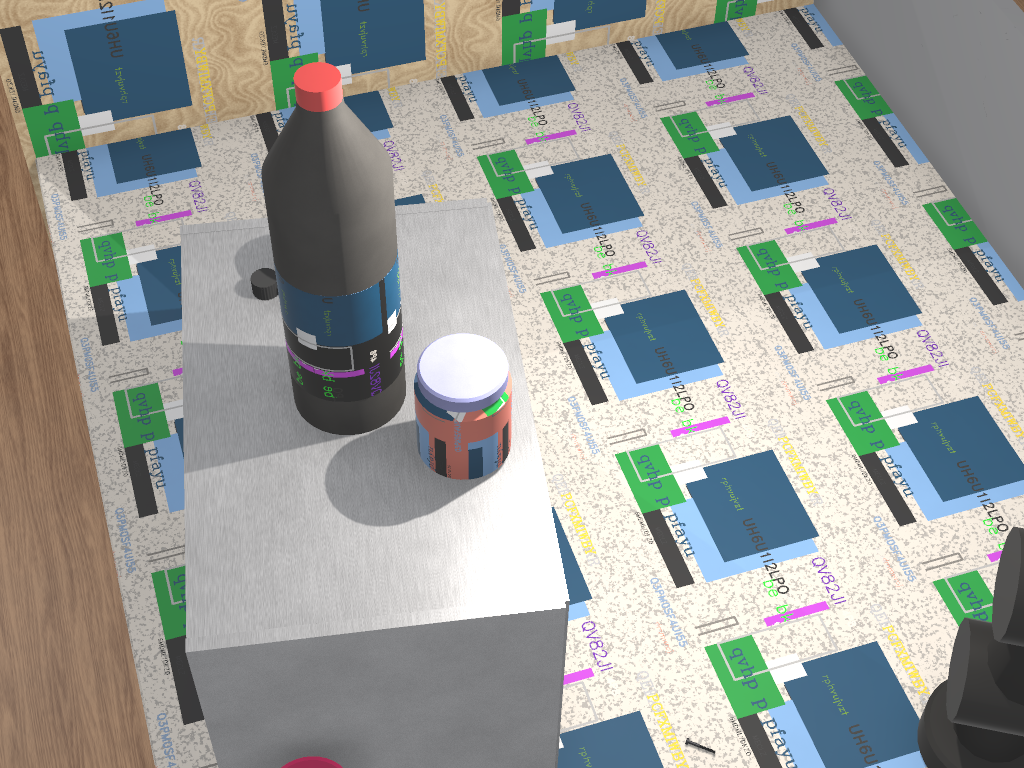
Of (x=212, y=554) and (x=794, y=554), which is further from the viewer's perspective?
(x=794, y=554)

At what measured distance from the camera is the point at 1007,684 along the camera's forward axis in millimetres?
1197

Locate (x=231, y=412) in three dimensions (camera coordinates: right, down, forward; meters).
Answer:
(-0.218, 0.022, 1.225)

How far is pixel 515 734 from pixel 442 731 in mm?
61

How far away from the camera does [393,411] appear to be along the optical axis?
1219mm

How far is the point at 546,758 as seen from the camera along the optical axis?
1287mm

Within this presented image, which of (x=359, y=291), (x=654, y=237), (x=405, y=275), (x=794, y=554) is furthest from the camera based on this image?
(x=654, y=237)

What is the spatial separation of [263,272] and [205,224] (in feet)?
0.307

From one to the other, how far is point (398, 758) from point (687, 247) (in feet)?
2.303

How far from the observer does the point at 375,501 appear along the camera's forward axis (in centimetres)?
117.2

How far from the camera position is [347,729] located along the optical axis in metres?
1.203

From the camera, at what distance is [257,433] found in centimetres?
121.2

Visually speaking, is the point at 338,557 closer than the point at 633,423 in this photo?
Yes

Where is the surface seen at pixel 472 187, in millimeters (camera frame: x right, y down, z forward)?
(-44, -221, 1773)

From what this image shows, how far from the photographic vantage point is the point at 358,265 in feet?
3.536

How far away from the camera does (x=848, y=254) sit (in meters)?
1.712

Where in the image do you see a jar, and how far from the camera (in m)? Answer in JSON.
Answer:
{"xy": [463, 406], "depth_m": 1.117}

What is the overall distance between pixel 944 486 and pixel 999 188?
36.4 centimetres
